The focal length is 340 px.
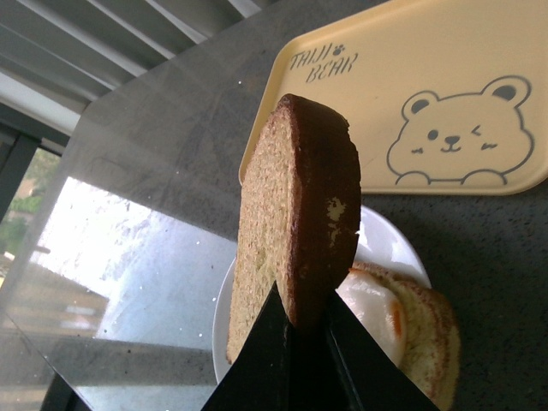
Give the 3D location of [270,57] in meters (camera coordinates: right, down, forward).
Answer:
(-0.006, -0.219, 0.490)

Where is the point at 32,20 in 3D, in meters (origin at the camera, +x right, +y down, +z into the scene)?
(-0.547, -0.428, 0.767)

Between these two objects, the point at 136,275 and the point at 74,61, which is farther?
the point at 74,61

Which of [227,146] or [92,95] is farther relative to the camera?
[92,95]

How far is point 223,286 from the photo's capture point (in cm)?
32.9

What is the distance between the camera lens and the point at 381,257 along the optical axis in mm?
249

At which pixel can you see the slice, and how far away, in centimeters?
(295, 215), 8.0 centimeters

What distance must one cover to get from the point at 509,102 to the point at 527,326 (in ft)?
0.516

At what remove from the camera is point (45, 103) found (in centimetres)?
112.6

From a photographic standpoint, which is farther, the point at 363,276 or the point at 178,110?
the point at 178,110

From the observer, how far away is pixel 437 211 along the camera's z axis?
0.253 m

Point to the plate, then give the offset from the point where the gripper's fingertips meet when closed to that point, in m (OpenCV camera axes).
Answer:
[385,244], offset (0.072, 0.003, 0.143)

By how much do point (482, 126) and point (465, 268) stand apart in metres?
0.109

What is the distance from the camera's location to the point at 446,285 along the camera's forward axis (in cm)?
23.1

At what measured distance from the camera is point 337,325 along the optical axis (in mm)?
75

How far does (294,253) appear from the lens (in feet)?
0.256

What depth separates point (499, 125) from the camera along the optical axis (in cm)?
24.6

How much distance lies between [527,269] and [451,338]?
0.246 ft

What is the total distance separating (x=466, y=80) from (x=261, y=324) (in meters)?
0.289
